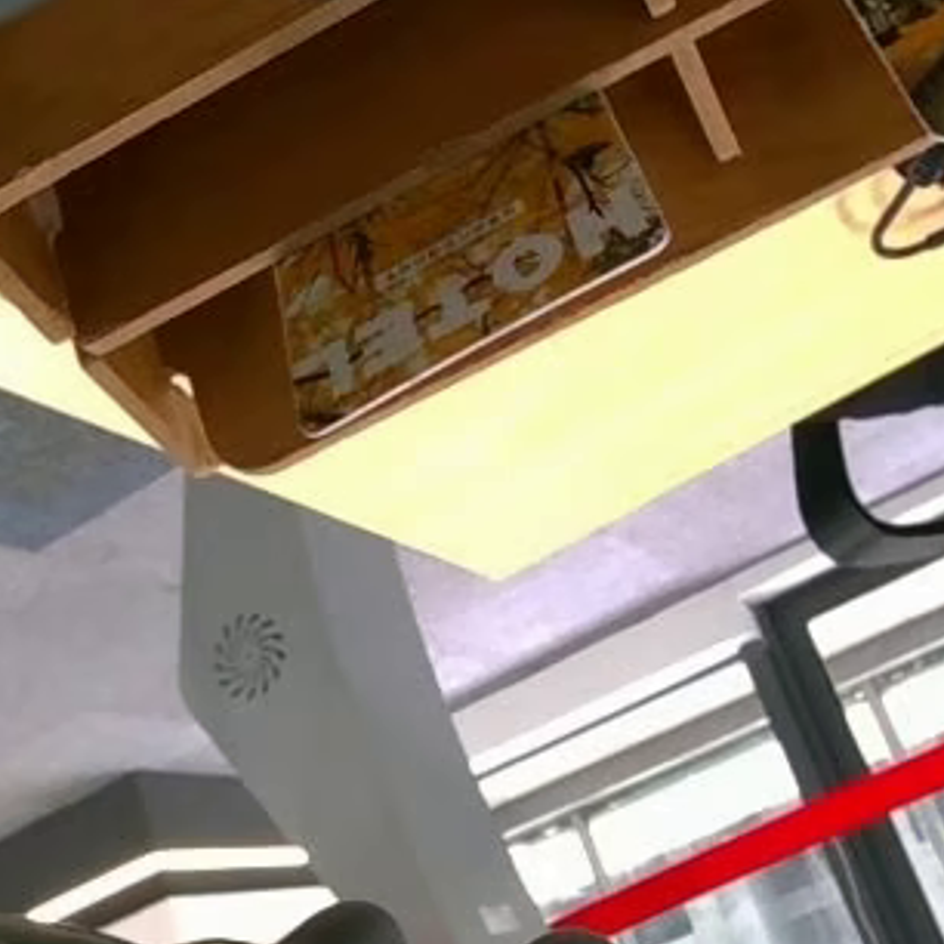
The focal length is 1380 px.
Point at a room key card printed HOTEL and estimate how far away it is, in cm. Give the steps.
Pixel: (535, 220)
Opposite edges: (287, 354), (637, 164)
Span in pixels = √((637 − 287)² + (354 − 164)²) = 398 px
Actual span ≈ 5.5 cm
Distance = focal length × actual span / span in pixels = 1380 × 5.5 / 398 = 19.1 cm
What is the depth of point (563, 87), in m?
0.193
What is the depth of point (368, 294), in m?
0.193
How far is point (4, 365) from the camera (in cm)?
41.9
